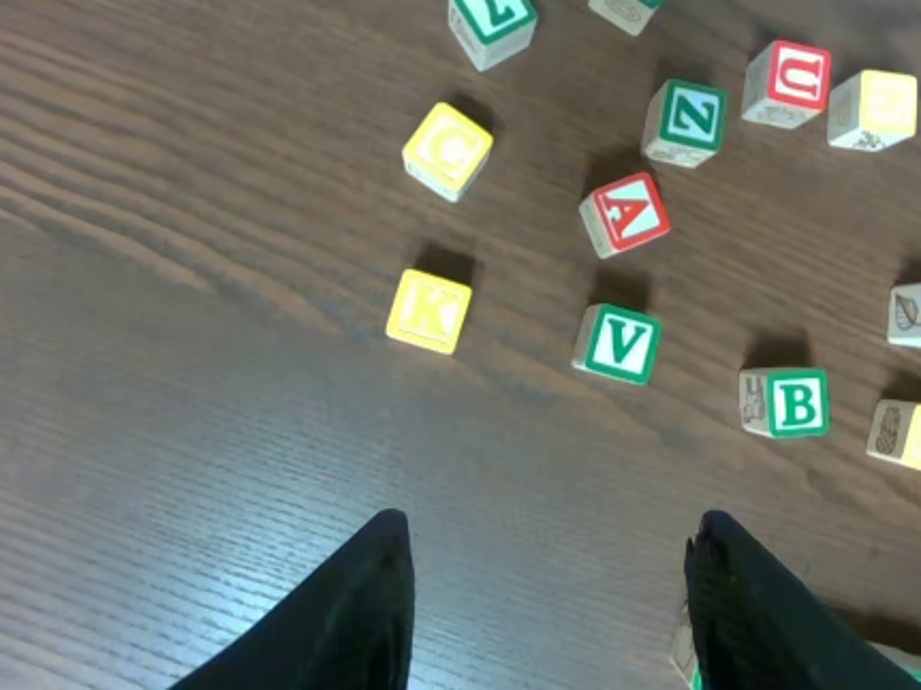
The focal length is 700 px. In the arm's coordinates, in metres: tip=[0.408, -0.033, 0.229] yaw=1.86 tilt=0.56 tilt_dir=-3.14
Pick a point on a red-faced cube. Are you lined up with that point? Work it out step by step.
Red-faced cube: pixel (789, 69)
Spot straight below the gripper: (455, 417)
Error right in the image: about 0.152 m
Error up in the image: about 0.165 m
Image right, in the arm's axes = (cos(yaw), sin(yaw)) = (cos(1.86), sin(1.86)) = (-0.285, 0.958)
Image up, in the arm's axes = (-sin(yaw), cos(yaw)) = (-0.958, -0.285)
Move = error right * image right + error up * image up = 0.152 * (-0.285, 0.958) + 0.165 * (-0.958, -0.285) = (-0.201, 0.099) m
Target = tip + move = (0.408, -0.033) + (-0.201, 0.099) = (0.207, 0.066) m
Length of the move = sqrt((-0.201)^2 + 0.099^2) = 0.224 m
Lined up (within 0.02 m)? 0.224 >= 0.02, so no
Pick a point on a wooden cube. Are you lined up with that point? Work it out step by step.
Wooden cube: pixel (490, 9)
Spot straight below the gripper: (455, 417)
Error right in the image: about 0.011 m
Error up in the image: about 0.183 m
Image right, in the arm's axes = (cos(yaw), sin(yaw)) = (cos(1.86), sin(1.86)) = (-0.285, 0.958)
Image up, in the arm's axes = (-sin(yaw), cos(yaw)) = (-0.958, -0.285)
Move = error right * image right + error up * image up = 0.011 * (-0.285, 0.958) + 0.183 * (-0.958, -0.285) = (-0.178, -0.042) m
Target = tip + move = (0.408, -0.033) + (-0.178, -0.042) = (0.230, -0.075) m
Length of the move = sqrt((-0.178)^2 + (-0.042)^2) = 0.183 m
Lined up (within 0.02 m)? 0.183 >= 0.02, so no
